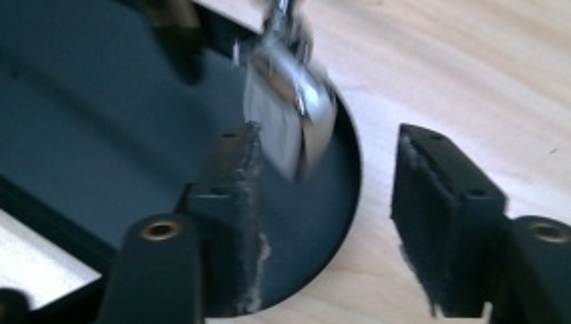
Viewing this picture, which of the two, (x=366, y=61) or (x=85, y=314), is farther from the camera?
(x=366, y=61)

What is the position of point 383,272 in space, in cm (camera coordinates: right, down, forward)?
(5.5, 6.2, 24.6)

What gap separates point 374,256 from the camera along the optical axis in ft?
0.814

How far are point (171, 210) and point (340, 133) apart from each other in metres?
0.109

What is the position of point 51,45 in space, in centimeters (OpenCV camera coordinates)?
(-15.2, -7.6, 28.2)

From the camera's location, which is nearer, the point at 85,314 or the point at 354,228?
the point at 85,314

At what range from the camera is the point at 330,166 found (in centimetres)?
25.8

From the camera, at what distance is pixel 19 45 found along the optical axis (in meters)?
0.282

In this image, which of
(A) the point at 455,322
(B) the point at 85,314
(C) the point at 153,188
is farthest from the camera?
(C) the point at 153,188

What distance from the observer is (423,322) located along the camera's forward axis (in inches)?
9.41

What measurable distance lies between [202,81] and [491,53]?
0.186 metres

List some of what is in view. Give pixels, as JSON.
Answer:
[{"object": "blurred silver tag", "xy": [290, 111]}]

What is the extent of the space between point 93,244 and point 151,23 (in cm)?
13.2

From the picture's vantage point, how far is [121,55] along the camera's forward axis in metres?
0.279

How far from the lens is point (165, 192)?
0.846 ft

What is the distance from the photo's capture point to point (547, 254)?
64mm

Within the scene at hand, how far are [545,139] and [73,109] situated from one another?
0.955 feet

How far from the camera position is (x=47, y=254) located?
0.253 metres
